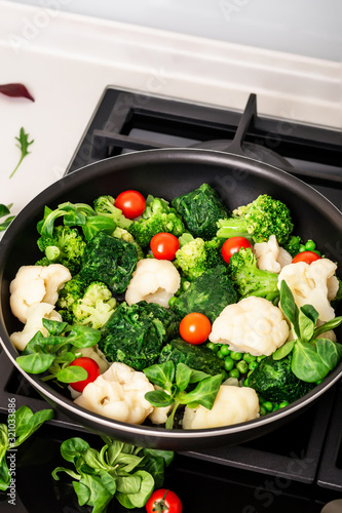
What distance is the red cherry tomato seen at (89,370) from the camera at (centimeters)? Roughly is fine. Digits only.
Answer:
49
